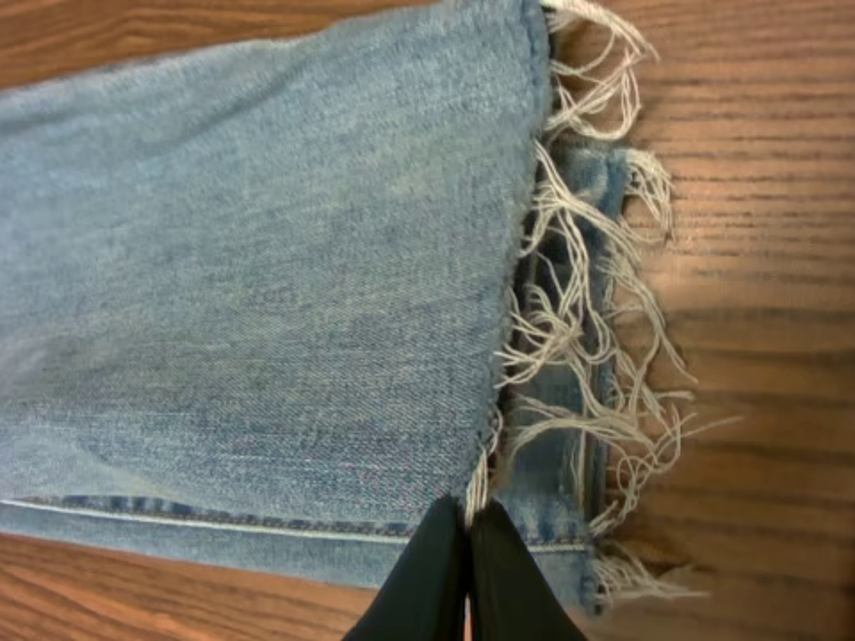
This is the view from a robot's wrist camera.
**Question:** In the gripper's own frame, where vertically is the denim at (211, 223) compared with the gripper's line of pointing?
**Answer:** Up by 22 mm

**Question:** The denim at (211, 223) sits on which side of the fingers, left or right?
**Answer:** Left

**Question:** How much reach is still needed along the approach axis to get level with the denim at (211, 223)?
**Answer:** 109 mm

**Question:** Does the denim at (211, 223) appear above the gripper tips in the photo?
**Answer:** Yes

